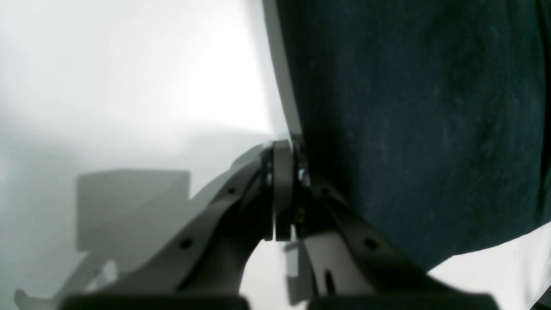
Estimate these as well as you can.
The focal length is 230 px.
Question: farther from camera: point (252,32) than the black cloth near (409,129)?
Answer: no

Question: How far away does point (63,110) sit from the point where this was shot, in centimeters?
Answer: 9.8 centimeters

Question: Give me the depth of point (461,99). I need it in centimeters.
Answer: 14.6 centimeters

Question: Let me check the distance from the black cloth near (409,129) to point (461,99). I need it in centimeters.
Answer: 4.4 centimeters

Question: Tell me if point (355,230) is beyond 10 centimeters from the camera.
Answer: no

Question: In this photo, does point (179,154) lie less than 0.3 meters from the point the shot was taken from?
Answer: yes

